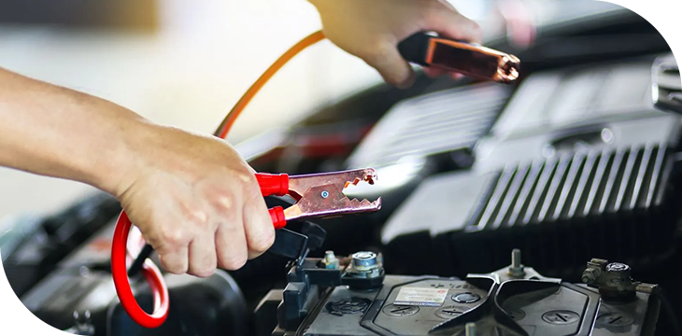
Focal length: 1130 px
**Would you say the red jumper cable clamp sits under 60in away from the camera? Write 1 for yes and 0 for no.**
1

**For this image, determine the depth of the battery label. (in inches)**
Approximately 32.5in

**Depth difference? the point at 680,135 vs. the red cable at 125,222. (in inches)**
Approximately 12.7in

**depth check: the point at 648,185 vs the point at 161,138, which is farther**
The point at 648,185

